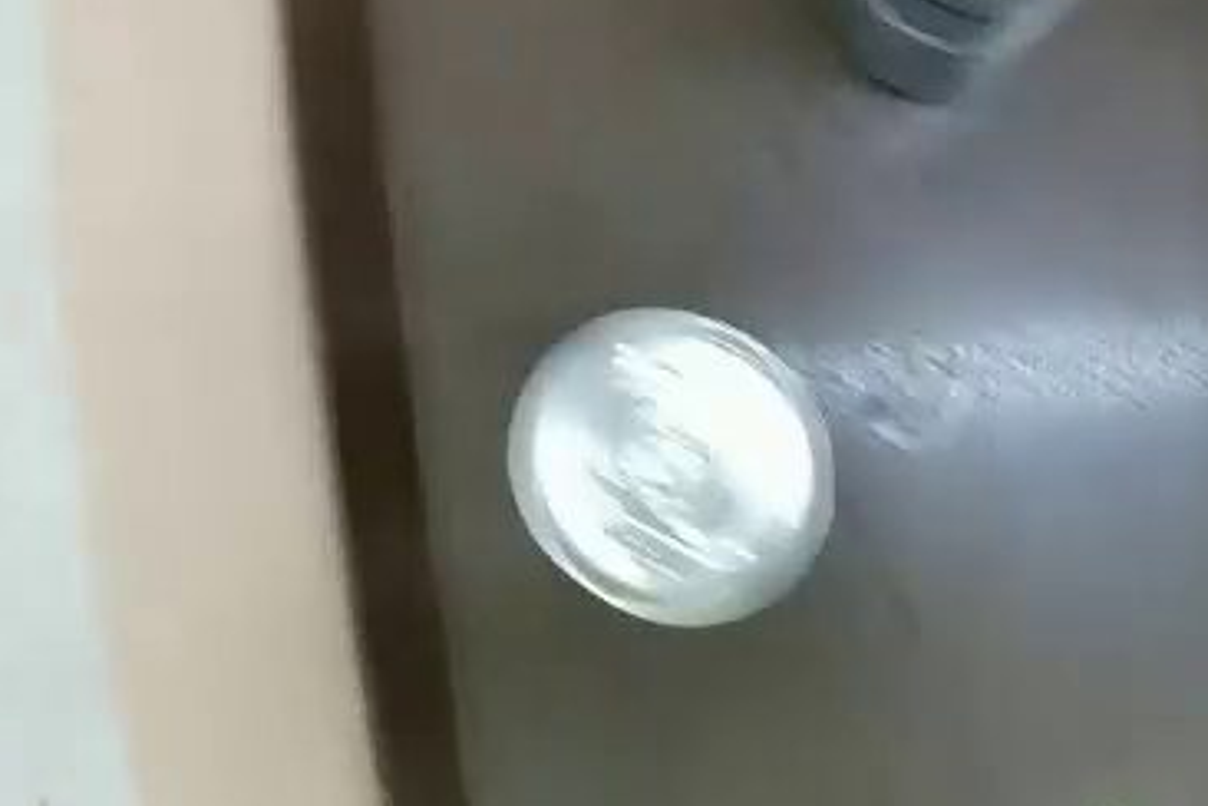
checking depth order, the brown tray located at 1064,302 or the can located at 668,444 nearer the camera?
can
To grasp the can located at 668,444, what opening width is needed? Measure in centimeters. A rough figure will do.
6
